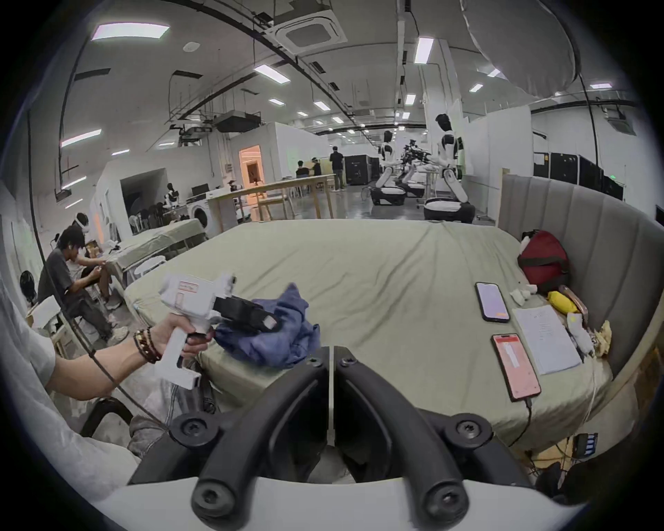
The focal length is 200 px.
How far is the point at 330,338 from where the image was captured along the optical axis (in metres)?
0.398

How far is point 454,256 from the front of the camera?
0.660 metres

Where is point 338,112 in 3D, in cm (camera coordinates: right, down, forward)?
(26.3, -640.3, 657.6)

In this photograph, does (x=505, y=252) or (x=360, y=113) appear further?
(x=360, y=113)

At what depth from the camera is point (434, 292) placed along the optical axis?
496mm

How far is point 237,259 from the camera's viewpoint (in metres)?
0.849

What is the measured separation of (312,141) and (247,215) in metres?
5.626

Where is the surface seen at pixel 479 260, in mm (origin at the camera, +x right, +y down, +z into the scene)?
(555, -20, 607)

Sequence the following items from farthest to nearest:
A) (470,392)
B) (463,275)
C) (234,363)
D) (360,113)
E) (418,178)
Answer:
(360,113) > (418,178) > (463,275) > (234,363) > (470,392)

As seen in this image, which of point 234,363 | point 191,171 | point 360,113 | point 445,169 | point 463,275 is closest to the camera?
point 234,363

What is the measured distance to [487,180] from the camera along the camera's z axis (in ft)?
7.719

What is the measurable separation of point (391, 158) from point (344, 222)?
2942mm

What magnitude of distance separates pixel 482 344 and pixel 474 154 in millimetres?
3856

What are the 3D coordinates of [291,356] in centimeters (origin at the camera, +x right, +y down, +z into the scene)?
(-7.5, 16.7, 33.0)

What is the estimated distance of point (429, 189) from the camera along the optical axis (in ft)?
13.323

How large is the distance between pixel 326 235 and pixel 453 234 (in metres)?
0.662

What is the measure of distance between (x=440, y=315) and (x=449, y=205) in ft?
7.582

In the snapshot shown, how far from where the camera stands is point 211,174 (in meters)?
6.510

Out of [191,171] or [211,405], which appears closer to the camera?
[211,405]

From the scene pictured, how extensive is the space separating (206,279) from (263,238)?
465 millimetres

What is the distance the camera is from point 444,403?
0.232 meters

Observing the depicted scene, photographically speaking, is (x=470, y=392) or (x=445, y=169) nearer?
(x=470, y=392)

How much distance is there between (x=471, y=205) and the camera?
6.799 ft
